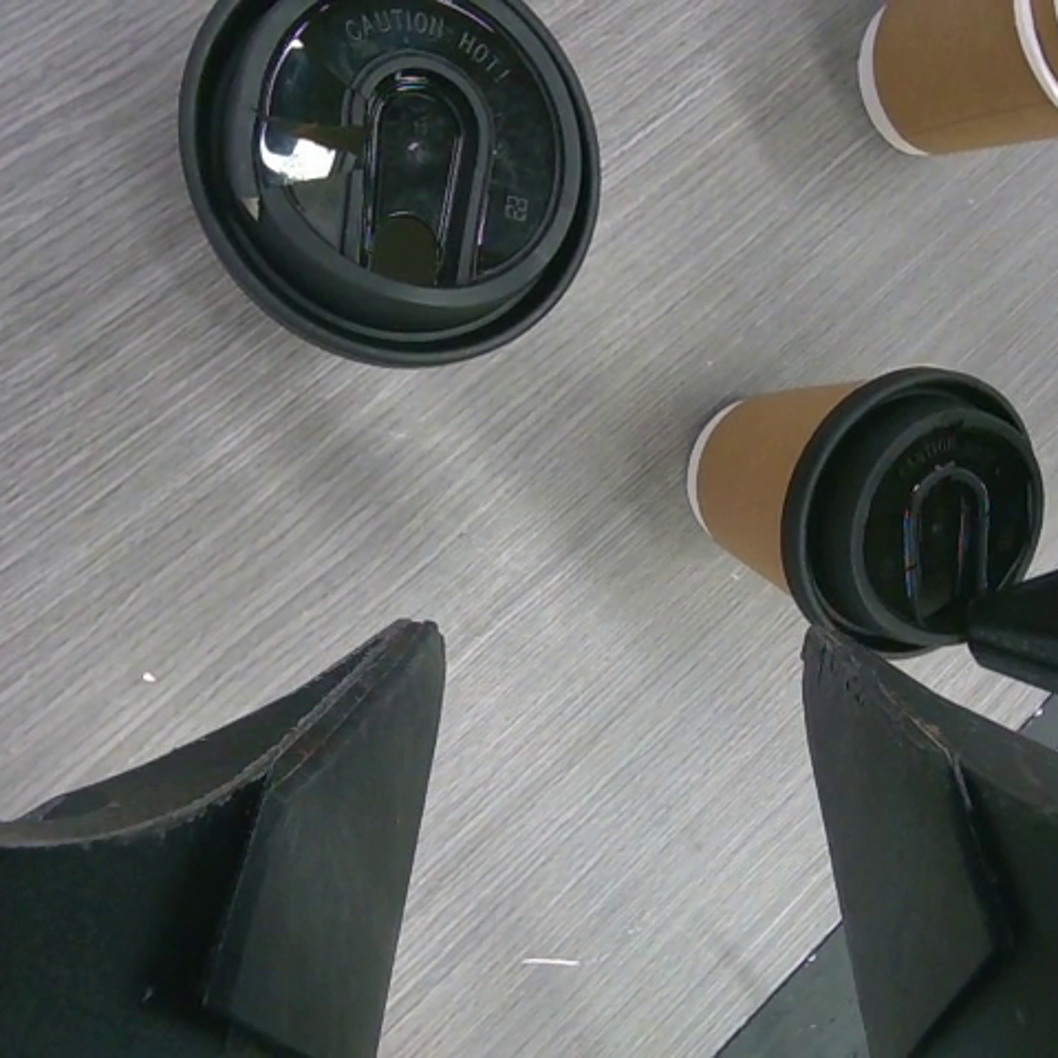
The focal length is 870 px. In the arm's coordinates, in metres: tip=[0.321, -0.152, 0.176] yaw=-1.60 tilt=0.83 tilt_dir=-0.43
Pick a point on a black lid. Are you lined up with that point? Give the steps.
Black lid: at (389, 164)
Where the gripper would land if lowered straight down: (436, 531)
Error right in the image ≈ -0.028 m
Error up in the image ≈ 0.089 m
Image right, in the arm's axes = (cos(yaw), sin(yaw)) = (cos(-1.60), sin(-1.60)) = (-0.029, -1.000)
Image up, in the arm's axes = (-sin(yaw), cos(yaw)) = (1.000, -0.029)
Move = error right * image right + error up * image up = -0.028 * (-0.029, -1.000) + 0.089 * (1.000, -0.029) = (0.090, 0.025) m
New position = tip + move = (0.321, -0.152) + (0.090, 0.025) = (0.411, -0.127) m
Distance to move = sqrt(0.090^2 + 0.025^2) = 0.093 m
Lined up (within 0.02 m)? 0.093 >= 0.02, so no
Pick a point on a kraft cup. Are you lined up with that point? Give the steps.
Kraft cup: at (957, 76)
Where the gripper would land if lowered straight down: (436, 531)
Error right in the image ≈ 0.168 m
Error up in the image ≈ 0.154 m
Image right, in the arm's axes = (cos(yaw), sin(yaw)) = (cos(-1.60), sin(-1.60)) = (-0.029, -1.000)
Image up, in the arm's axes = (-sin(yaw), cos(yaw)) = (1.000, -0.029)
Move = error right * image right + error up * image up = 0.168 * (-0.029, -1.000) + 0.154 * (1.000, -0.029) = (0.149, -0.172) m
New position = tip + move = (0.321, -0.152) + (0.149, -0.172) = (0.470, -0.324) m
Distance to move = sqrt(0.149^2 + (-0.172)^2) = 0.228 m
Lined up (within 0.02 m)? 0.228 >= 0.02, so no
